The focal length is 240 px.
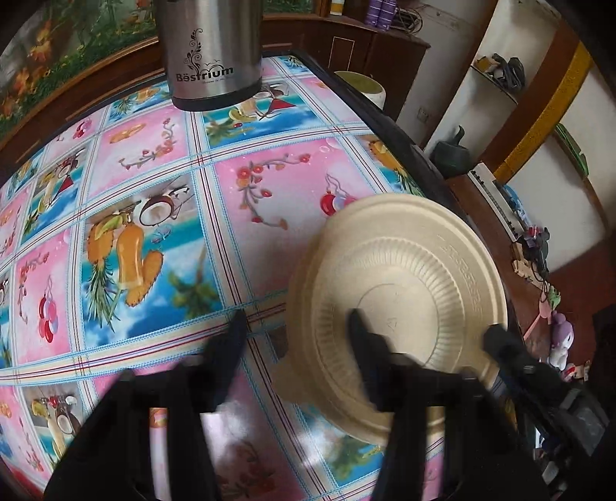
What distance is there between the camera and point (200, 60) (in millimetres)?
174

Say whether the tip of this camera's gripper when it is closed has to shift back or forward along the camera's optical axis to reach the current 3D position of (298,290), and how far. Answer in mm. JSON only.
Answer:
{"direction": "back", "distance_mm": 20}

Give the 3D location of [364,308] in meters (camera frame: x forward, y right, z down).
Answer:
(0.144, 0.043, 0.035)

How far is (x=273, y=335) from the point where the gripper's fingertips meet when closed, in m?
0.03

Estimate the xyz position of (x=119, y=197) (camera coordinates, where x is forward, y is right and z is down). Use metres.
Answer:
(0.176, -0.168, -0.052)

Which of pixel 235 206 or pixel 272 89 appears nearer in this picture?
pixel 235 206

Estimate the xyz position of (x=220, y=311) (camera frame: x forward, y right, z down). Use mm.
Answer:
(146, -49, 38)

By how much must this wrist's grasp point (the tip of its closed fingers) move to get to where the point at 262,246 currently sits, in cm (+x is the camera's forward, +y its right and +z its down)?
(3.7, -2.3, -3.9)

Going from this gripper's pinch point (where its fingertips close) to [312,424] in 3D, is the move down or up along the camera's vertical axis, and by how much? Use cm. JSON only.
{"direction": "down", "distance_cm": 7.2}

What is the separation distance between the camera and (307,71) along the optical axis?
0.29 metres

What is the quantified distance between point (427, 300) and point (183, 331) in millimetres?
167

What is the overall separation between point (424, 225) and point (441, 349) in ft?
0.28

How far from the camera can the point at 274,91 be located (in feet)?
0.85

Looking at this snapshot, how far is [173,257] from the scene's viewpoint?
158mm

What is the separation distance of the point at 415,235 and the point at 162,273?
6.97 inches

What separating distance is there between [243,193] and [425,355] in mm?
183

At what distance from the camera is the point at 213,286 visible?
0.500 ft

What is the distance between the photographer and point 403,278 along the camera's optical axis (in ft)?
0.49

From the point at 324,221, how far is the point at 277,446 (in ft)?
0.54

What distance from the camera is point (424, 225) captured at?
5.37 inches

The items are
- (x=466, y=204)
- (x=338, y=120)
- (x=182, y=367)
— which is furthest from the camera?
(x=466, y=204)

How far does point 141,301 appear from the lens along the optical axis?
14.2 centimetres

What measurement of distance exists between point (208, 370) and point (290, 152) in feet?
0.64

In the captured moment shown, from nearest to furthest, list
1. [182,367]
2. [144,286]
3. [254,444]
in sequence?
[182,367], [254,444], [144,286]

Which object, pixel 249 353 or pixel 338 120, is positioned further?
pixel 338 120

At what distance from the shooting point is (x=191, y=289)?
5.91 inches

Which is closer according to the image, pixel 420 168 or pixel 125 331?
pixel 125 331
